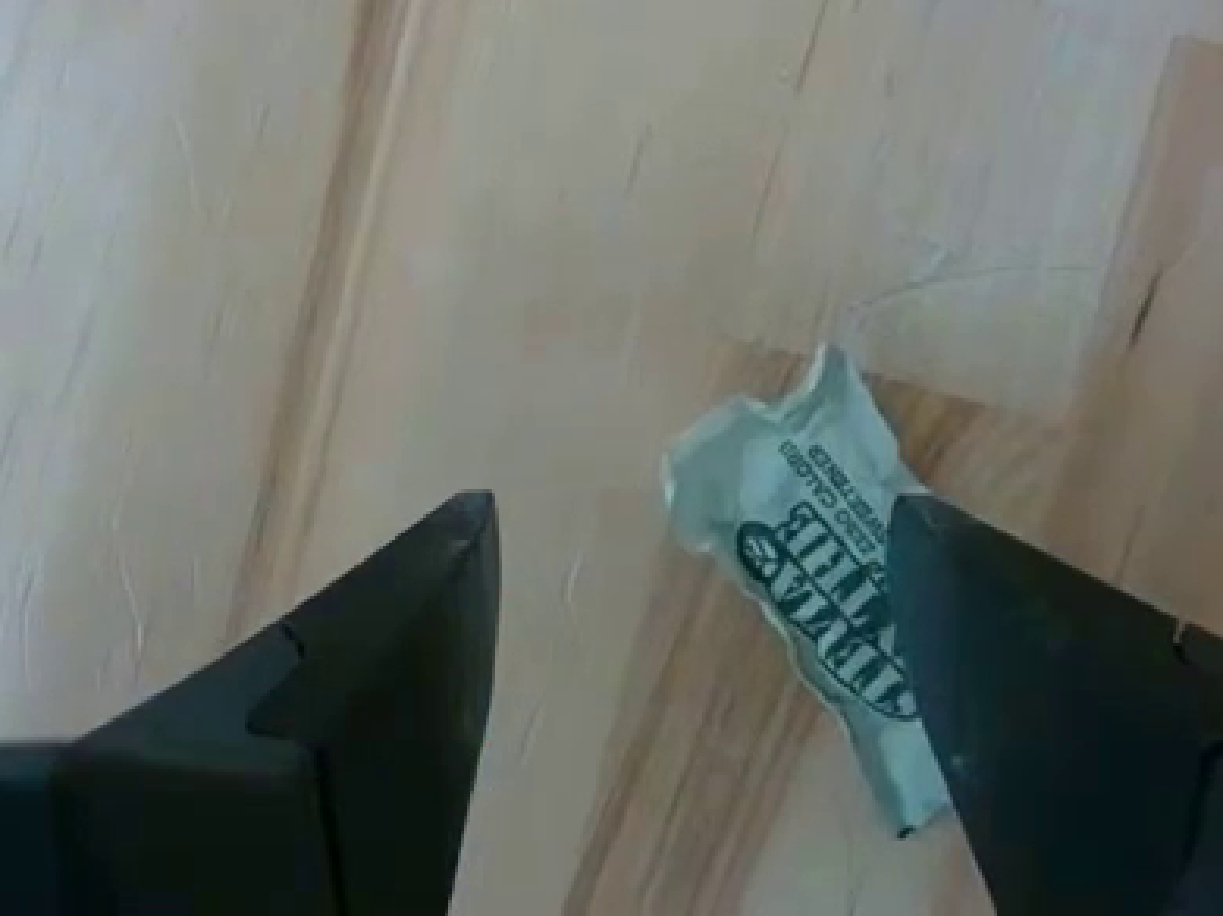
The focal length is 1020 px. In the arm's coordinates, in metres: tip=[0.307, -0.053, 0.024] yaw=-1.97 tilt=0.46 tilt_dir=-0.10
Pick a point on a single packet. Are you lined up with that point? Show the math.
Single packet: at (826, 610)
Where the gripper would land: (708, 523)
Gap right in the image ≈ 0.014 m
Gap up in the image ≈ -0.010 m
Image right, in the arm's axes = (cos(yaw), sin(yaw)) = (cos(-1.97), sin(-1.97)) = (-0.389, -0.921)
Image up, in the arm's axes = (-sin(yaw), cos(yaw)) = (0.921, -0.389)
Move = gap right * image right + gap up * image up = 0.014 * (-0.389, -0.921) + (-0.010) * (0.921, -0.389) = (-0.015, -0.009) m
Target = tip + move = (0.307, -0.053) + (-0.015, -0.009) = (0.292, -0.062) m
Length of the move = sqrt((-0.015)^2 + (-0.009)^2) = 0.017 m
Lined up (within 0.02 m)? 0.017 < 0.02, so yes
